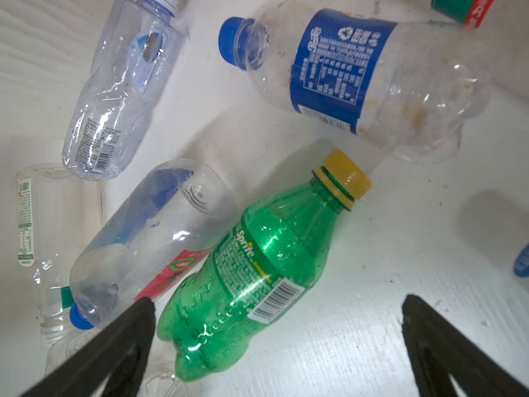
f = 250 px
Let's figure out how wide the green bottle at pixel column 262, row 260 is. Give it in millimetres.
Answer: Just about 56 millimetres.
